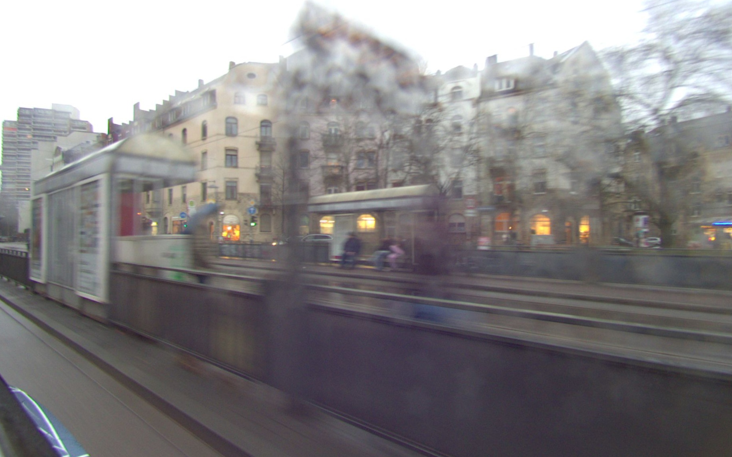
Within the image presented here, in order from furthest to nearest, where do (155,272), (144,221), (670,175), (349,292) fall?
1. (670,175)
2. (349,292)
3. (144,221)
4. (155,272)

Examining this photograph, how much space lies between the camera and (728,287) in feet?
28.3

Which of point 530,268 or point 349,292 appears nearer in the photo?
point 530,268

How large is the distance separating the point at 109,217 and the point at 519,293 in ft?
27.9

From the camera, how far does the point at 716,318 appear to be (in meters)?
6.96

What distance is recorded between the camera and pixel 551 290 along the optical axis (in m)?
9.31

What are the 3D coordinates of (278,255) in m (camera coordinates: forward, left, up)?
(19.11, 4.19, -1.27)

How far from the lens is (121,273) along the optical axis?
561 centimetres

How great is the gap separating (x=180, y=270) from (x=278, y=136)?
2772 millimetres

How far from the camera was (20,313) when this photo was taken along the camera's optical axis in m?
7.41

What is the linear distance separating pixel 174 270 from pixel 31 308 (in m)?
4.90

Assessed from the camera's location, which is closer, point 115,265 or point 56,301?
point 115,265

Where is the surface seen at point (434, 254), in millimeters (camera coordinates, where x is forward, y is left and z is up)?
(2461, -418, -154)

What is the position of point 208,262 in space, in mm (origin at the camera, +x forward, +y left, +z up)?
(5685, 2241, -475)

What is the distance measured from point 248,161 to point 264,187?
10.5ft

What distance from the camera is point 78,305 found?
6.83 m

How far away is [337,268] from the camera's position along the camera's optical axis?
14.9 meters

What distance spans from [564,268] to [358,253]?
697cm

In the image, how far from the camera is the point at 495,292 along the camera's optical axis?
388 inches

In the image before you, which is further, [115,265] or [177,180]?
[177,180]

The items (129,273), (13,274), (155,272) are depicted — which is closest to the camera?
(155,272)

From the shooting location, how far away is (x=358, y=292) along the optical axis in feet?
48.7

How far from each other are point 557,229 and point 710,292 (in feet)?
103
